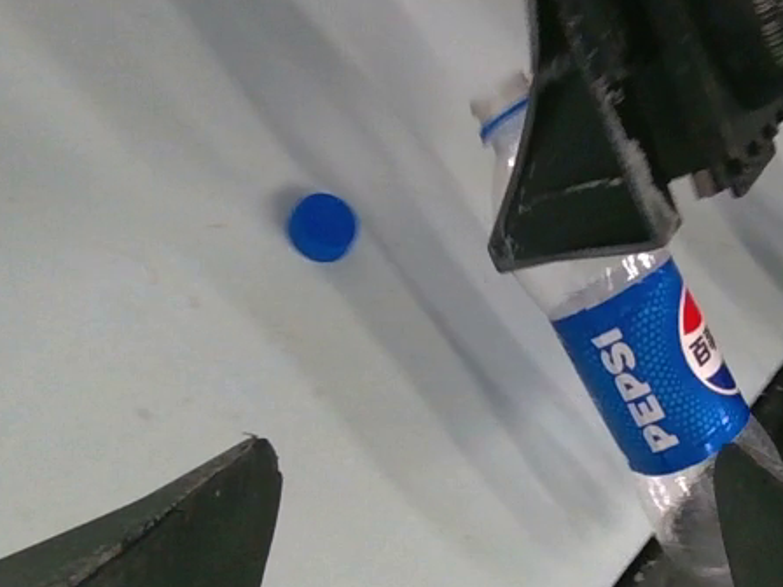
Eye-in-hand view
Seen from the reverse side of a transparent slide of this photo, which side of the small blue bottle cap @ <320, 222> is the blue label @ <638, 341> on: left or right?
left

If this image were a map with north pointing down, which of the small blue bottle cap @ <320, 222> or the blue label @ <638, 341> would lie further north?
the blue label

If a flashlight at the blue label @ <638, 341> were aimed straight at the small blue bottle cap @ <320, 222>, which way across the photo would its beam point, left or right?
left

